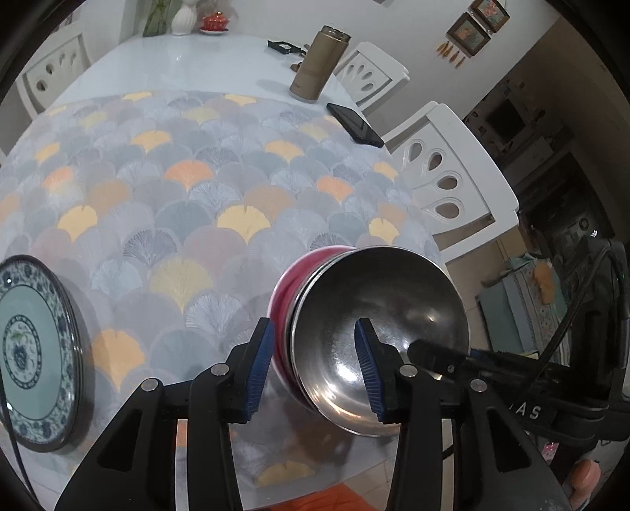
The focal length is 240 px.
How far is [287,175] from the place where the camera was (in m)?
0.301

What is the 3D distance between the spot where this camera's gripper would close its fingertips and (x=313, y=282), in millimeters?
26

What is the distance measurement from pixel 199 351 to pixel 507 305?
1.919 meters

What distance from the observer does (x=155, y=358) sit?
15.4 centimetres

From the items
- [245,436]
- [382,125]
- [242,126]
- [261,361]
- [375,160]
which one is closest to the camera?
[261,361]

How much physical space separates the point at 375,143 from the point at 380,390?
46.9 centimetres

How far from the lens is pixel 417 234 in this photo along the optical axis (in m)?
0.360

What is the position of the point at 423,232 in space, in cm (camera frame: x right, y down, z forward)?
(18.3, -5.0, 36.9)

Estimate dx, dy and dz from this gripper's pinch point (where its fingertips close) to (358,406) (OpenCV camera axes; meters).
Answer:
(0.030, 0.058, 0.004)

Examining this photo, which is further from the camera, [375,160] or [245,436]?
[375,160]

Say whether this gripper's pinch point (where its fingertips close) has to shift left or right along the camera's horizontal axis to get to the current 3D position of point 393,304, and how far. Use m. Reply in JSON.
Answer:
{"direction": "right", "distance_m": 0.060}

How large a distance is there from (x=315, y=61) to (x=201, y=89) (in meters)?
0.234

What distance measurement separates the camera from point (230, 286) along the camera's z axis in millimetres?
210

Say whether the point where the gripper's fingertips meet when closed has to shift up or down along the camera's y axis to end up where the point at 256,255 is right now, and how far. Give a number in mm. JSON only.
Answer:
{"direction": "up", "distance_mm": 42}

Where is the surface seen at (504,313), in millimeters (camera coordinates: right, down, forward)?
(1418, 370, 1340)

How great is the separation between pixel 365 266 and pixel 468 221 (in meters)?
0.361

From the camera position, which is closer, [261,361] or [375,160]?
[261,361]

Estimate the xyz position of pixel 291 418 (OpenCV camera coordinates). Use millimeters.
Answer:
(-19, 138, 182)

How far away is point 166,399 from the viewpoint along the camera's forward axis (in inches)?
2.44

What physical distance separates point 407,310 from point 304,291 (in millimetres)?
84

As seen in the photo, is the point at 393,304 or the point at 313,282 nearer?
the point at 313,282

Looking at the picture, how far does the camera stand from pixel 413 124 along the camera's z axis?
1.610 ft

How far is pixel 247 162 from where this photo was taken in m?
0.284

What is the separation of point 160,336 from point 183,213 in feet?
0.408

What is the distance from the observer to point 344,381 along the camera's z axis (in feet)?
0.481

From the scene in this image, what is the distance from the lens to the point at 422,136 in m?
0.476

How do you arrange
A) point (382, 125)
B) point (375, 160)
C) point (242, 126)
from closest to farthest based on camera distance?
1. point (242, 126)
2. point (375, 160)
3. point (382, 125)
